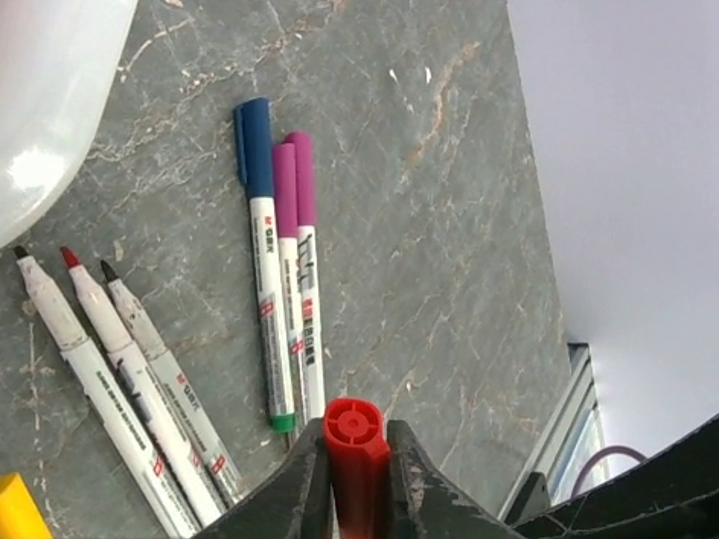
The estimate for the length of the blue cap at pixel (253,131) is 4 centimetres.
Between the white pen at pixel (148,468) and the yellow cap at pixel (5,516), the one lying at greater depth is the white pen.
